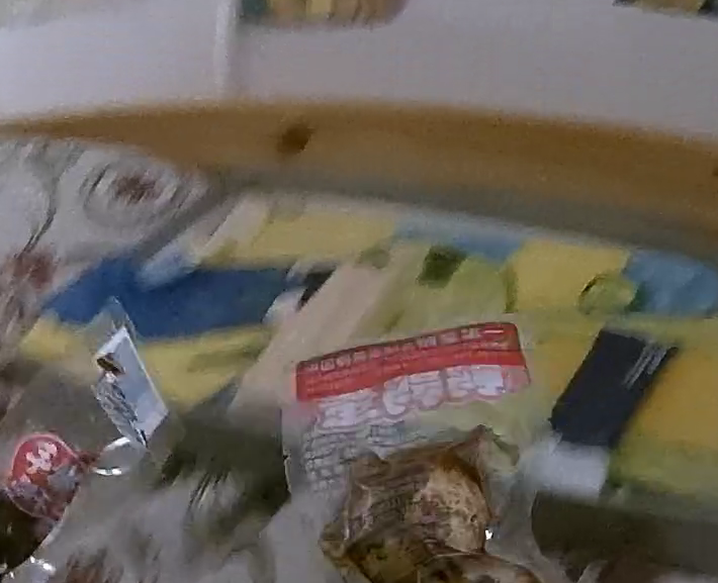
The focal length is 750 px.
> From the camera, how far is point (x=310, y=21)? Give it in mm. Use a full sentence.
The distance from the camera to point (x=310, y=21) is 576 millimetres.
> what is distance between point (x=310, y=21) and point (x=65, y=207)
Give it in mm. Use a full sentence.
Point (x=310, y=21) and point (x=65, y=207) sit about 239 millimetres from each other.
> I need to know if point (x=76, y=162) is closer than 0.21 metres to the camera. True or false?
False
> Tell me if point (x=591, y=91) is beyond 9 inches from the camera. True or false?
True
